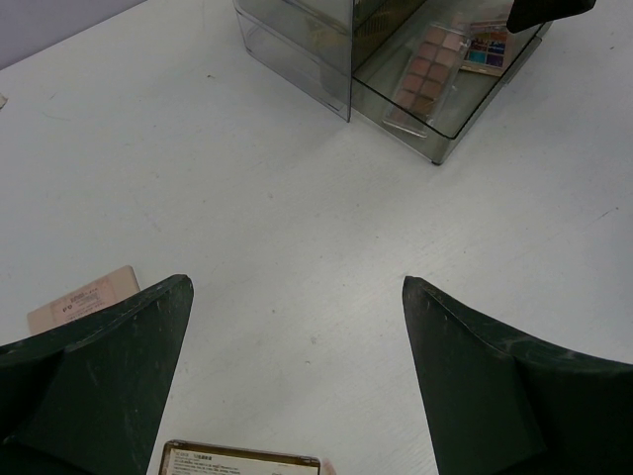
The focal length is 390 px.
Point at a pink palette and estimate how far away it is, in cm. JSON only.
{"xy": [84, 297], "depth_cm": 36.7}
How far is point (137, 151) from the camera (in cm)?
43.0
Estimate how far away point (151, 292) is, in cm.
12.3
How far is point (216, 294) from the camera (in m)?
0.368
